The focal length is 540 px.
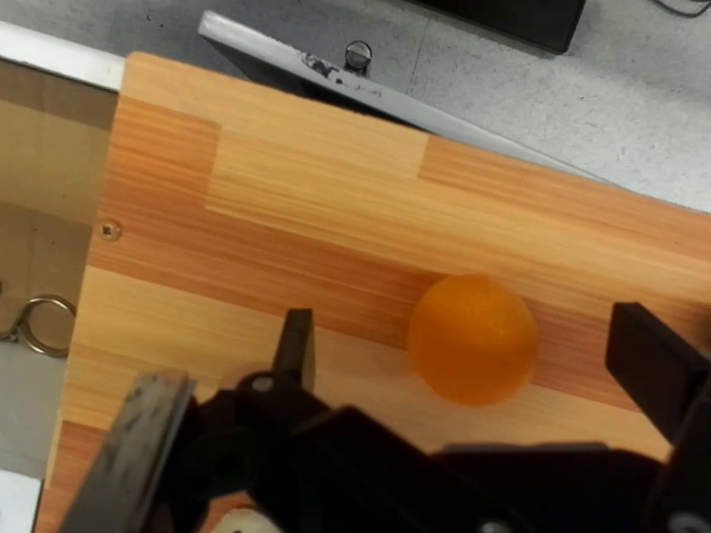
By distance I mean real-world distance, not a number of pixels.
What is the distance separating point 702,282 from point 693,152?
2.192ft

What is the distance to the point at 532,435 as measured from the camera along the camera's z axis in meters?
0.211

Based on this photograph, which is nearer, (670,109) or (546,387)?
(546,387)

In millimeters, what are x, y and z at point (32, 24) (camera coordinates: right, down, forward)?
(-446, -334, 771)

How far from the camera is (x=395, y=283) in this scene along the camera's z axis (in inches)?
7.90

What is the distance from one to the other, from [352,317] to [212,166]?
0.244ft

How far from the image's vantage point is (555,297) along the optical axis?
199mm

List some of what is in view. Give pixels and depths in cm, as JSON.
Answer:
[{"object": "speckled grey strip", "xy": [134, 444], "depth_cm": 9.6}]

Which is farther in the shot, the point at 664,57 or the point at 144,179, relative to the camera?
the point at 664,57

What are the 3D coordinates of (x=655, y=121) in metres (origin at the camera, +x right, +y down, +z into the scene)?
(0.417, -0.201, 0.740)

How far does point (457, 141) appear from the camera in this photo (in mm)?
204

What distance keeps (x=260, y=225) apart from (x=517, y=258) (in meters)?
0.095

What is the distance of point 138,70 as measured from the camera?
0.191 metres

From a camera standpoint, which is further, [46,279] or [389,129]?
[46,279]

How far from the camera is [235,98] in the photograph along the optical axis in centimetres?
19.1

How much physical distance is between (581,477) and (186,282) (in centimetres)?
15.6

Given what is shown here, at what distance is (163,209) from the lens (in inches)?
7.84

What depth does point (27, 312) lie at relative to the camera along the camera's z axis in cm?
32.0
